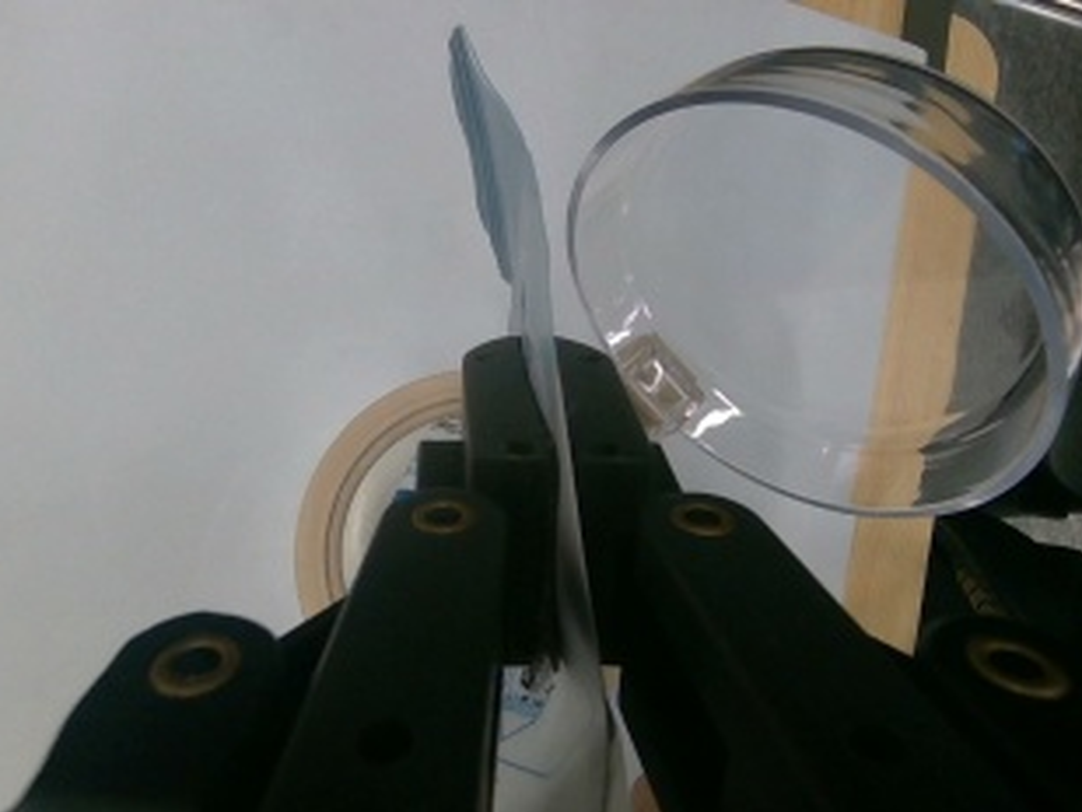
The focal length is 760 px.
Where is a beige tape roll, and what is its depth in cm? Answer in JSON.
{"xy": [348, 495], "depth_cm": 16.1}
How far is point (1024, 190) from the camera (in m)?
0.086
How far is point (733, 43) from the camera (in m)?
0.293
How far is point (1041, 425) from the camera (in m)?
0.098
